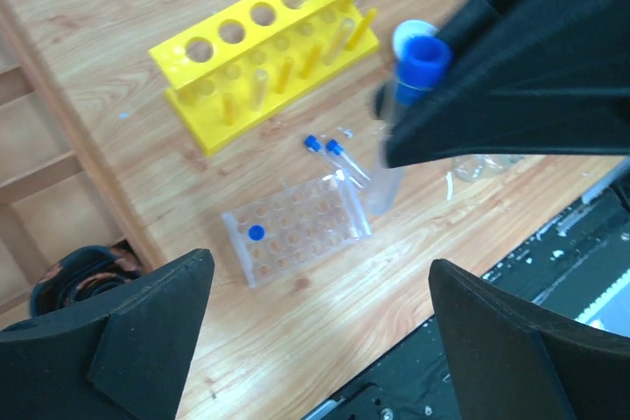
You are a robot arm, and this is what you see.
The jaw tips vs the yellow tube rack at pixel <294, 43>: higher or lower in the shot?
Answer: Lower.
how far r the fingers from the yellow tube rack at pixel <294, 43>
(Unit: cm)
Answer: 32.7 cm.
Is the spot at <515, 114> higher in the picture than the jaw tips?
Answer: Yes.
